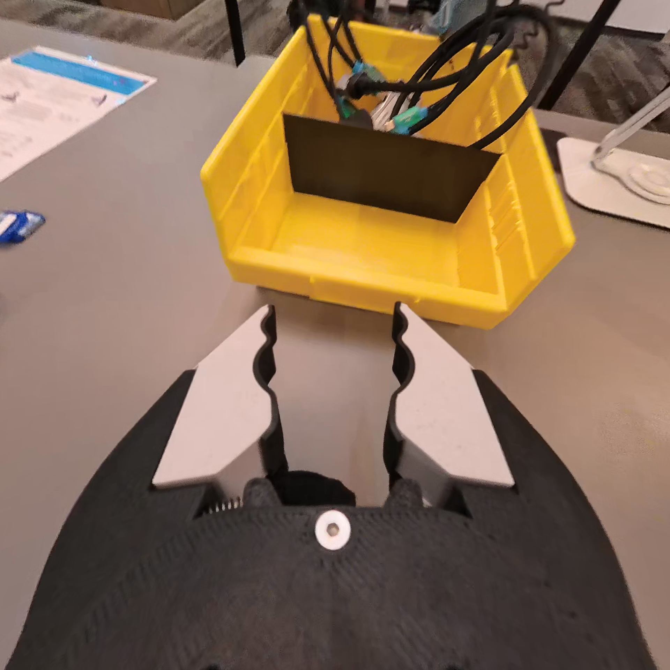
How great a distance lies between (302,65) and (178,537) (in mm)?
392

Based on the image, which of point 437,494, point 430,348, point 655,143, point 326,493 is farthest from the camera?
point 655,143

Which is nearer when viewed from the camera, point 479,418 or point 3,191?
point 479,418

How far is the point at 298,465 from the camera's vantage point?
0.186m

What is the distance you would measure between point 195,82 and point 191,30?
2749 millimetres

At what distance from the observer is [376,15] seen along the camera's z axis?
8.878 feet

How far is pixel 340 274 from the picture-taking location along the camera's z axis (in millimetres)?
197

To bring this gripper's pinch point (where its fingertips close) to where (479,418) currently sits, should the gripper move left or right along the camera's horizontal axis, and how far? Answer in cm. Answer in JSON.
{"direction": "right", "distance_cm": 3.8}

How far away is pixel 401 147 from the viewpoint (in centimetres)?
25.2

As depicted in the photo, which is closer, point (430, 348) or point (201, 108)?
point (430, 348)

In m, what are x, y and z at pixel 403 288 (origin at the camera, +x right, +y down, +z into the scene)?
(0.048, -0.032, 0.196)

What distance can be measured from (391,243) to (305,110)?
0.181m

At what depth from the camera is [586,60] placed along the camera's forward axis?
2592mm

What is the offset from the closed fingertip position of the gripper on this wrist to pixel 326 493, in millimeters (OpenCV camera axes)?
(-5, 115, 26)

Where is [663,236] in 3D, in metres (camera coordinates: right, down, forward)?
(0.385, -0.116, 0.329)

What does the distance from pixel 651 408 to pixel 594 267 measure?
0.150 m

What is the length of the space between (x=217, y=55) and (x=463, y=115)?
2.609 metres

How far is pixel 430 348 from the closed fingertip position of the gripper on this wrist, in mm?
64

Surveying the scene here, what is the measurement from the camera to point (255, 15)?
7.989ft

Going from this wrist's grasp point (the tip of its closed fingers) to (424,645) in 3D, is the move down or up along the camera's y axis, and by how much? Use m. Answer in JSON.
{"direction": "down", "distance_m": 0.057}

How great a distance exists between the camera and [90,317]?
0.225m

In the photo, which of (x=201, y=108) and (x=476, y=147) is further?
(x=201, y=108)

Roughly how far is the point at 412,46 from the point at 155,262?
1.123 ft

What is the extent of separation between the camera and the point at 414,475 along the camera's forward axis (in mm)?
68

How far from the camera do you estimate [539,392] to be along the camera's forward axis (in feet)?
0.734

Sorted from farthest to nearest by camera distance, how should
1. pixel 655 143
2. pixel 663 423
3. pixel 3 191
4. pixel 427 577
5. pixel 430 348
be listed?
pixel 655 143, pixel 3 191, pixel 663 423, pixel 430 348, pixel 427 577

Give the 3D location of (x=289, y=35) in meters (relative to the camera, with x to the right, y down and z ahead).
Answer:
(-0.370, -2.440, 2.287)
